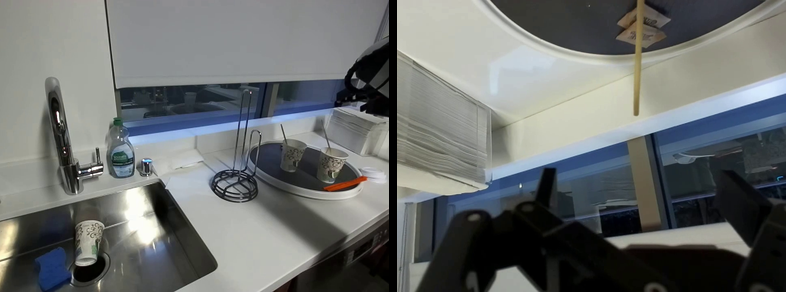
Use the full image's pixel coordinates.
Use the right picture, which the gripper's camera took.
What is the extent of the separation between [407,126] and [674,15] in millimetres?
434

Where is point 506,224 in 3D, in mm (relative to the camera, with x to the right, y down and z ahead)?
(-32, 30, 111)

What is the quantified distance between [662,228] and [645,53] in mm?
356

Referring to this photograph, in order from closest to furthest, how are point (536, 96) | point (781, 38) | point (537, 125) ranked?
point (781, 38)
point (536, 96)
point (537, 125)

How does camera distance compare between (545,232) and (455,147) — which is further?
(455,147)

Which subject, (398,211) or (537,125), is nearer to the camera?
(537,125)

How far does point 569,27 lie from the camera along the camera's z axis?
16.74 inches

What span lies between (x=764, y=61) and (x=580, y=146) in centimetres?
39.0

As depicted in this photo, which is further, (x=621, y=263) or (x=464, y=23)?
(x=464, y=23)

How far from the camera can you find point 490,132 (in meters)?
0.663

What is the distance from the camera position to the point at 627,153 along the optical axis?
76.0cm

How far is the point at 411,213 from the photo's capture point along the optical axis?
1095 mm

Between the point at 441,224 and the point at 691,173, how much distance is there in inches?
42.42

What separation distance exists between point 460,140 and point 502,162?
0.652 ft

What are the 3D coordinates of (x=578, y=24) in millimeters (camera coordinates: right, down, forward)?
(-19, -172, 422)

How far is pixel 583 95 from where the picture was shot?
2.180ft

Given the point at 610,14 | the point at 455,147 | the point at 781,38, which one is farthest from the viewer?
the point at 455,147

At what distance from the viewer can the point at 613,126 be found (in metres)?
0.618

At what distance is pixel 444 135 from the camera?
530 mm

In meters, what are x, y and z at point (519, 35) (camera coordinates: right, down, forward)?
(-0.102, -0.155, 0.415)

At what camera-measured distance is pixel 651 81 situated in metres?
0.589

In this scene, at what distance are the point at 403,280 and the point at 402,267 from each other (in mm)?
43

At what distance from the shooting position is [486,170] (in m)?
0.623
